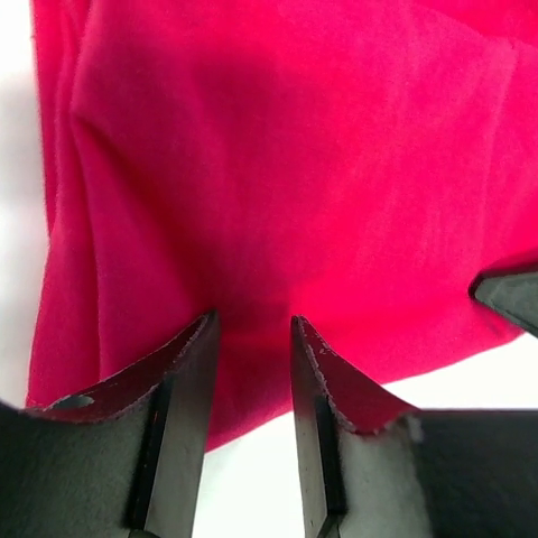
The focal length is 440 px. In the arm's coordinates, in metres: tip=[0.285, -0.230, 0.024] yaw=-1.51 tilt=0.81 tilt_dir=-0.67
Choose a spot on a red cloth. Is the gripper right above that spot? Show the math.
Red cloth: at (265, 161)
Going straight down, the gripper lands at: (232, 311)
Gap right in the image ≈ 0.011 m
Gap up in the image ≈ 0.052 m
Image right, in the arm's axes = (cos(yaw), sin(yaw)) = (cos(-1.51), sin(-1.51)) = (0.061, -0.998)
Image up, in the arm's axes = (-sin(yaw), cos(yaw)) = (0.998, 0.061)
Move = gap right × image right + gap up × image up = 0.011 × (0.061, -0.998) + 0.052 × (0.998, 0.061) = (0.053, -0.008) m
Target = tip + move = (0.285, -0.230) + (0.053, -0.008) = (0.338, -0.238) m
Distance to move = √(0.053² + (-0.008)²) = 0.054 m
Lined up (within 0.02 m)? 0.054 ≥ 0.02, so no
